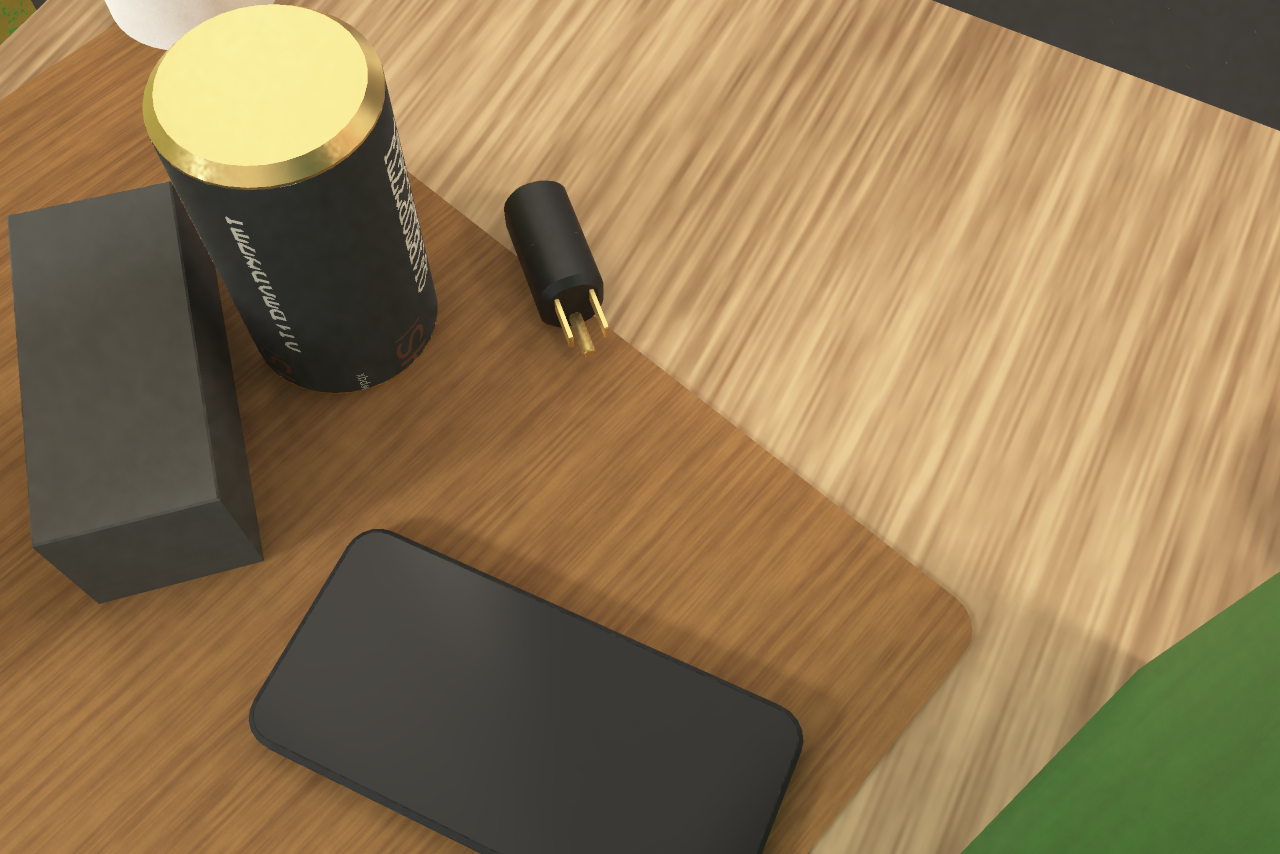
Depth estimate for pixel column 376, row 647, please.
Pixel column 376, row 647 has a depth from the camera of 0.373 metres.
For the log: distance between the plug at column 556, row 260 and the phone at column 517, row 717?
Between the plug at column 556, row 260 and the phone at column 517, row 717, the distance is 0.154 metres.
Which is more close to camera, the can at column 298, row 191 or the plug at column 556, row 260?
Comparing the can at column 298, row 191 and the plug at column 556, row 260, the smaller distance from the camera belongs to the can.
Going by depth from the camera, is the block at column 128, row 396 the nearer one relative to pixel column 1240, row 65? Yes or no?
yes
Q: distance between the block at column 128, row 396 and the can at column 298, row 191?
The vector from the block at column 128, row 396 to the can at column 298, row 191 has a length of 0.093 metres.
Range to the phone at column 517, row 717?
In this image, the depth of the phone at column 517, row 717 is roughly 0.364 metres.
